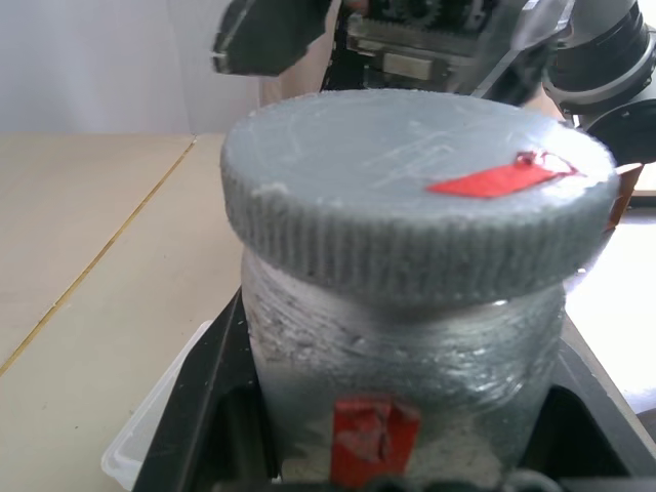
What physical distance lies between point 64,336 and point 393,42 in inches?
11.63

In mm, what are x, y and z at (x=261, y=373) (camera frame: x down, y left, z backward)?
(19, 10, -61)

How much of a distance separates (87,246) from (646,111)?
0.46 meters

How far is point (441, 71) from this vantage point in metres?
0.11

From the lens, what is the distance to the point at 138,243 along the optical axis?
15.17 inches

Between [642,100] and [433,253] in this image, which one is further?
[642,100]

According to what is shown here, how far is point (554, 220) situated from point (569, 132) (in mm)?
26

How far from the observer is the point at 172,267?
35.4cm

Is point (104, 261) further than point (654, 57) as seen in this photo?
Yes

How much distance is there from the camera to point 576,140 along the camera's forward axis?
6.4 centimetres

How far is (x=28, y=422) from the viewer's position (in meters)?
0.23

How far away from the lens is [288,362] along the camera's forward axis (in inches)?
2.24

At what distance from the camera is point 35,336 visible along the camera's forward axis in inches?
11.23

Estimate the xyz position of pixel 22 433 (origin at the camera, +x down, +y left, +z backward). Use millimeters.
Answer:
(104, 173, -224)

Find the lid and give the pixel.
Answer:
[411,194]

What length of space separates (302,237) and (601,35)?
0.888ft

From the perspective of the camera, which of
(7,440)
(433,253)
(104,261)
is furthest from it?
(104,261)

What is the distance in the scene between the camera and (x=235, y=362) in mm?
63
